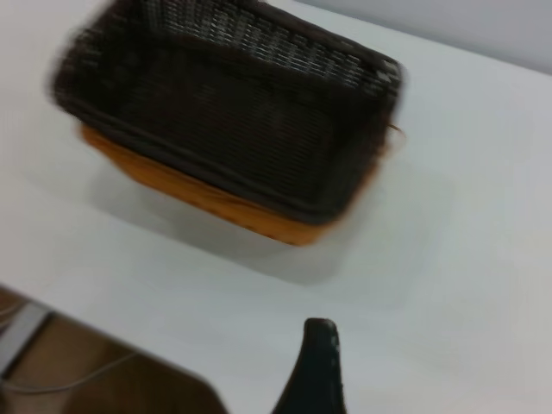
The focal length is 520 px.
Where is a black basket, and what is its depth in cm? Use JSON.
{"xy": [254, 101], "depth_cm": 68.5}
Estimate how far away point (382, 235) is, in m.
0.62
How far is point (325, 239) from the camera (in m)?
0.61
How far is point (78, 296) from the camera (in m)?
0.57
